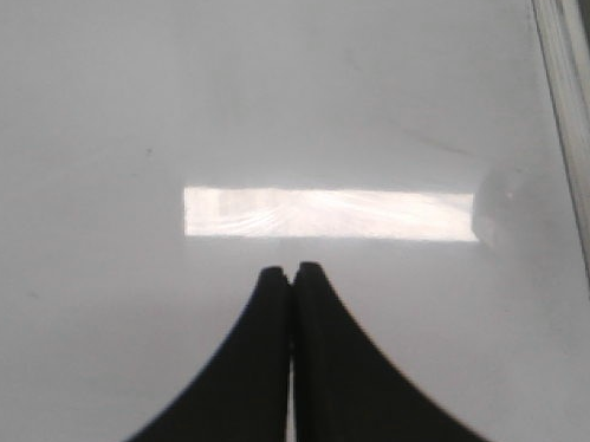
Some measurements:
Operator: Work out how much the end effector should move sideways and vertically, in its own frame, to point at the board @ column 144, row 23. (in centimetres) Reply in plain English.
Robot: To line the gripper up with the board @ column 144, row 23 in its own frame, it should move 6.7 cm to the left and 3.2 cm up.
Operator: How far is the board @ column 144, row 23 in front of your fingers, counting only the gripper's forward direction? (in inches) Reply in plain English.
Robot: The board @ column 144, row 23 lies ahead of the gripper tips, along the gripper axis, by 7.1 in.
